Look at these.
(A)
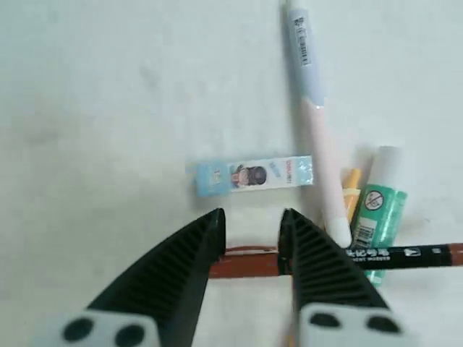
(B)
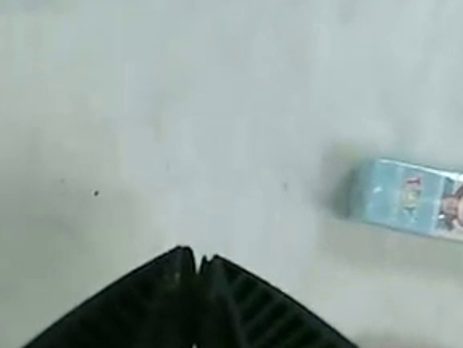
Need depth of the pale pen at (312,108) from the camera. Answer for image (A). The depth is 17.8 centimetres.
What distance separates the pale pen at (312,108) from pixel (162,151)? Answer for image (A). Just about 8.8 centimetres.
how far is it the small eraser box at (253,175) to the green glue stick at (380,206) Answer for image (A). ~6.7 centimetres
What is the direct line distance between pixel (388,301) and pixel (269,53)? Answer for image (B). Roughly 7.0 centimetres in a straight line.
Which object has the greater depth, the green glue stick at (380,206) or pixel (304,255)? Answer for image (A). The green glue stick at (380,206), I'd say.
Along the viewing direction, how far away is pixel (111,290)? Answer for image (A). Somewhere near 8.4 centimetres.
